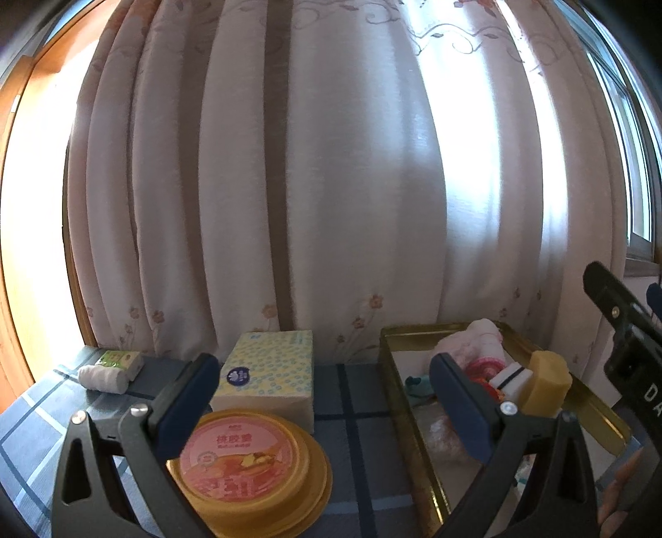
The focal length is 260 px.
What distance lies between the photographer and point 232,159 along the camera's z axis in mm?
244

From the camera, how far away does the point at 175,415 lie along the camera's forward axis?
0.211ft

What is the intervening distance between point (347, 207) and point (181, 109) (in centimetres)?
25.2

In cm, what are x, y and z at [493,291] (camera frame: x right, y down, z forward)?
(25.3, 1.2, 31.7)

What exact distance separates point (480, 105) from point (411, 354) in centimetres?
36.9

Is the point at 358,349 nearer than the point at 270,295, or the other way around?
the point at 270,295

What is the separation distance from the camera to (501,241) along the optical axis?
11.56 inches

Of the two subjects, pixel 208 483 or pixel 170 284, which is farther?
pixel 170 284

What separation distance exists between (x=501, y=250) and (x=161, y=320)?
0.491 metres

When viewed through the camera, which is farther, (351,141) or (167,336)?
(167,336)

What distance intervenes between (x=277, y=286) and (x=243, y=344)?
82mm

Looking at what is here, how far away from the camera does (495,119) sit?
23.8 centimetres

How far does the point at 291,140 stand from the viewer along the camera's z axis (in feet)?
0.835

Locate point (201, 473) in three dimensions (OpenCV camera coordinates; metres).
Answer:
(-0.075, 0.116, 0.108)

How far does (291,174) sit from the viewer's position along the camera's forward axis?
0.267 m

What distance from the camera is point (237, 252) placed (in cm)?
28.0

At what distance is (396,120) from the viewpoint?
236mm
